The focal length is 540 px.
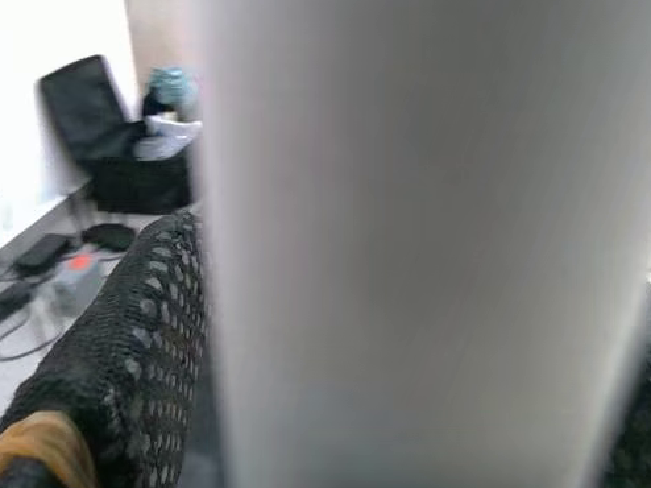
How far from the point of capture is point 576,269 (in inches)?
2.17

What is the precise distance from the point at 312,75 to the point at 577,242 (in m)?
0.031

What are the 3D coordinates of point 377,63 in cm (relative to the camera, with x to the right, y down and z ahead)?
(0.5, -1.6, 4.7)

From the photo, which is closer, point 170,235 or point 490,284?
point 490,284

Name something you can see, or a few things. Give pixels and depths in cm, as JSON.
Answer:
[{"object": "leg", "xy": [415, 222], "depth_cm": 5.1}]

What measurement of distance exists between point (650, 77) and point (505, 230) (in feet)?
0.061

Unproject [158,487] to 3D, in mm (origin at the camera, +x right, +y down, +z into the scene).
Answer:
(-20, 29, 65)

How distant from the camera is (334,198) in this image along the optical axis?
0.168 feet

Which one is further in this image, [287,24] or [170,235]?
[170,235]

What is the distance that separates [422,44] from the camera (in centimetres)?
4.6

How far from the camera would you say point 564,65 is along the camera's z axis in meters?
0.046

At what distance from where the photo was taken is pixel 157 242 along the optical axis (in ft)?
0.264

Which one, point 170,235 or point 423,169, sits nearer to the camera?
point 423,169

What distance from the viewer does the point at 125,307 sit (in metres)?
0.064

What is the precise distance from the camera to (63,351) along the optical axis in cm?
6.1

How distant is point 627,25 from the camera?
45 millimetres
